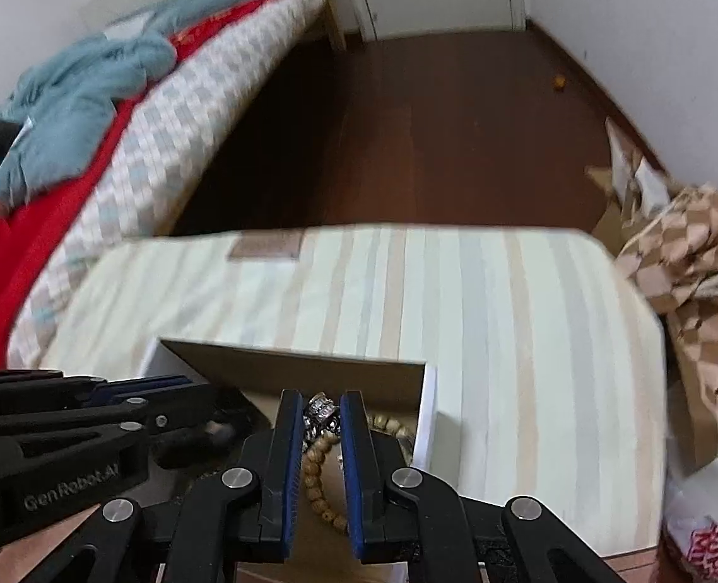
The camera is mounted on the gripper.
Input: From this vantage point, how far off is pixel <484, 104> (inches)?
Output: About 49.7 in from the camera.
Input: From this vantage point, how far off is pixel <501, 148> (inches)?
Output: About 43.1 in from the camera.
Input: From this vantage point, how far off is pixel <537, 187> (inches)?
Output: About 38.2 in from the camera.
